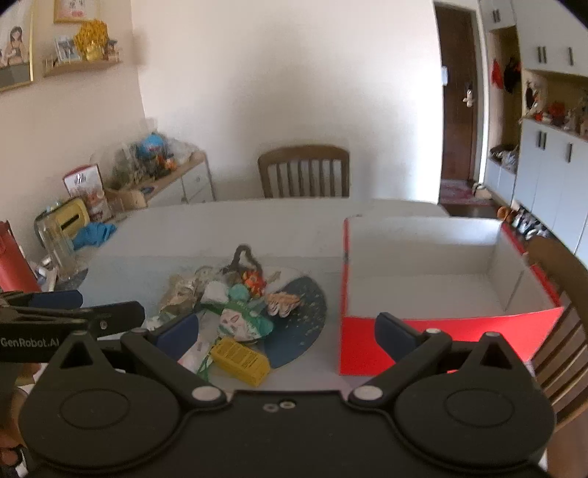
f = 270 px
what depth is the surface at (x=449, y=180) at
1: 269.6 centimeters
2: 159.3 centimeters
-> 1
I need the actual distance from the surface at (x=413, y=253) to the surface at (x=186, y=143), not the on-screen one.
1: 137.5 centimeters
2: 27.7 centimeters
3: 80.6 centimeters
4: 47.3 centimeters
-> 1
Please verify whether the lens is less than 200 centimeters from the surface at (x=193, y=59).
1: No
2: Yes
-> 2
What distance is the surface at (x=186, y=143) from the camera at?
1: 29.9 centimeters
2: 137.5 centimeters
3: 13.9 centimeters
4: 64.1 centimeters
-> 2
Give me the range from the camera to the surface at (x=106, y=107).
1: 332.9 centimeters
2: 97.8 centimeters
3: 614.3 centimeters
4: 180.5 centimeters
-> 2
